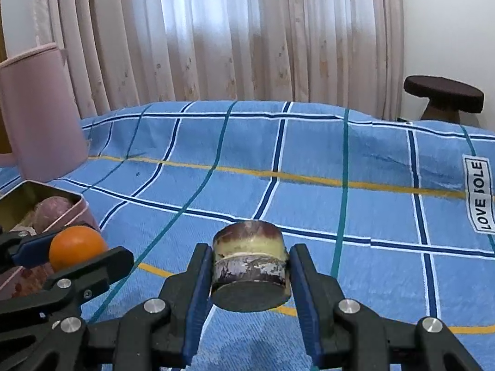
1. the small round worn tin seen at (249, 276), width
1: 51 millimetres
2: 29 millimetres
2
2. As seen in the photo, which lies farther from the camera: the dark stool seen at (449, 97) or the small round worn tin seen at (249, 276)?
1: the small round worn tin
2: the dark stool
2
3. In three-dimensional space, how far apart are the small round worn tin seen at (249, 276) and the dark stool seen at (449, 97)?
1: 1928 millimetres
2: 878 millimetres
1
